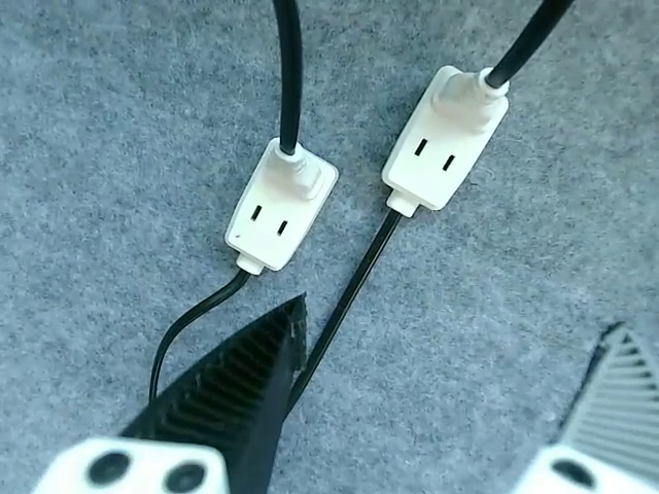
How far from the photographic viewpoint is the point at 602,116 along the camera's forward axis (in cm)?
18.0

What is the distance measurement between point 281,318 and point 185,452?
0.05m

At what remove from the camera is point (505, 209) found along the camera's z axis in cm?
18.9

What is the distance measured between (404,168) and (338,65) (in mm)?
52

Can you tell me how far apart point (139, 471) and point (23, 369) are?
0.19 m

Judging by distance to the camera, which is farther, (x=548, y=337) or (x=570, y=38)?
(x=548, y=337)

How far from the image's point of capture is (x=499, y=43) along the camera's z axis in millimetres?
178

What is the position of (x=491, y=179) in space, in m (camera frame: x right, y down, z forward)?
(0.065, -0.028, 0.187)

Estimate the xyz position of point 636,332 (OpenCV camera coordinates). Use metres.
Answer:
(0.127, 0.035, 0.193)

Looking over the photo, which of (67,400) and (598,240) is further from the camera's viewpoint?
(67,400)

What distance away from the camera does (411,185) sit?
170 mm

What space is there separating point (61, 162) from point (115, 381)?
0.10 meters

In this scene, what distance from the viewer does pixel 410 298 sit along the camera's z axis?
0.649 ft

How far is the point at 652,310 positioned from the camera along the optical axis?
0.19 meters

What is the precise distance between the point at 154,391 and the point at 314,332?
8.0 centimetres

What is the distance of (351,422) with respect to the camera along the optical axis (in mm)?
210

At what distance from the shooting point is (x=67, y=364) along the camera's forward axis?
217 millimetres

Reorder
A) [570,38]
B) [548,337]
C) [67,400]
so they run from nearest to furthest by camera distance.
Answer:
[570,38] < [548,337] < [67,400]

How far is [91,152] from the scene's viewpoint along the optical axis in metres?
0.20

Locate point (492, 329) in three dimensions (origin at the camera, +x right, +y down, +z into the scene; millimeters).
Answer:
(69, 34, 197)

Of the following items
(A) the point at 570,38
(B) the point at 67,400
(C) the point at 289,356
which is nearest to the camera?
(C) the point at 289,356

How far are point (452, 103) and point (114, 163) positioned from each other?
5.51 inches

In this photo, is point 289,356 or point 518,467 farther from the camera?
point 518,467
